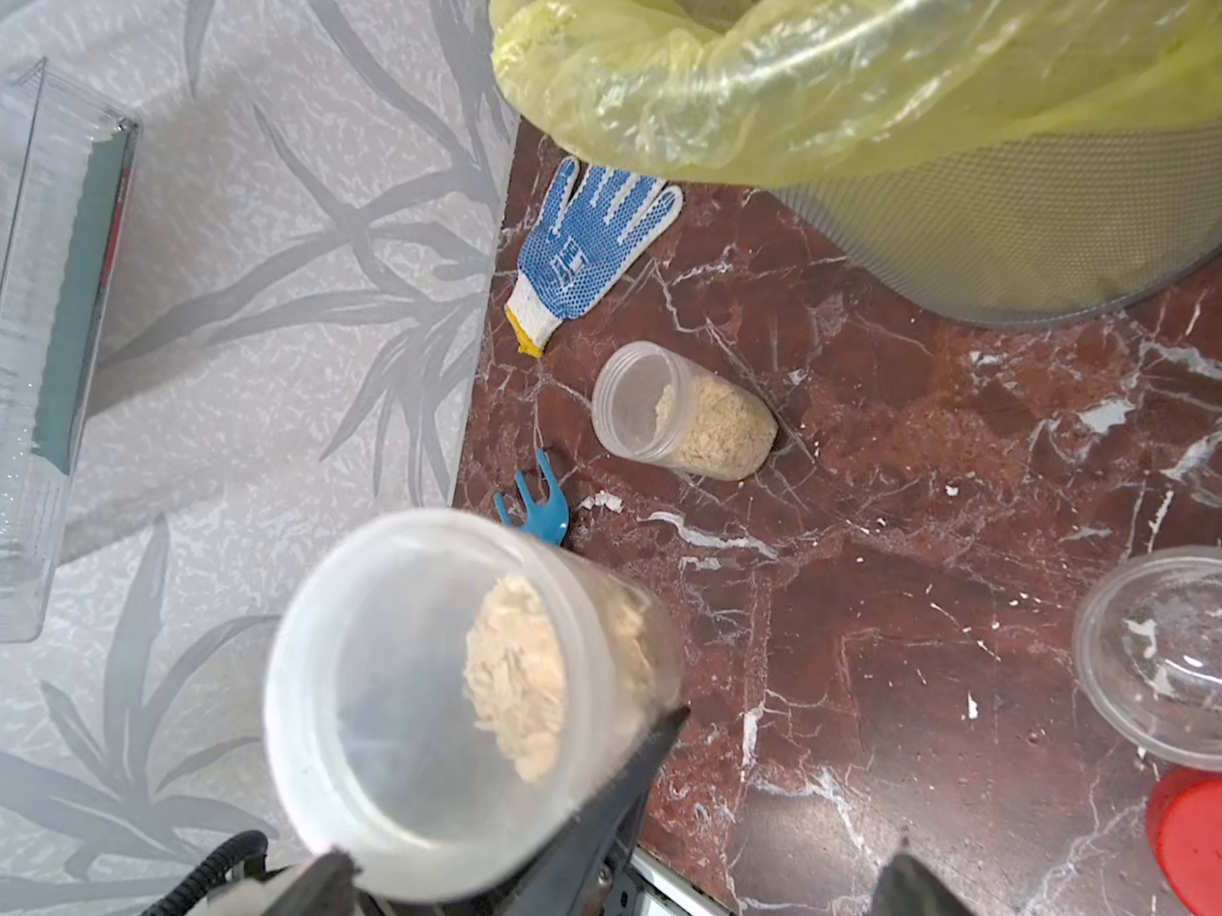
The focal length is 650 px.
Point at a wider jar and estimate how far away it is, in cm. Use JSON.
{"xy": [671, 417], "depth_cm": 36.5}
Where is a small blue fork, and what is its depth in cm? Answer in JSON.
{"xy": [549, 517], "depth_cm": 57.1}
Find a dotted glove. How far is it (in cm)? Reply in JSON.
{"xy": [594, 228], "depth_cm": 58.2}
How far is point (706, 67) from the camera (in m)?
0.156
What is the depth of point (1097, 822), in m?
0.320
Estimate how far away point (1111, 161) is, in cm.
21.1
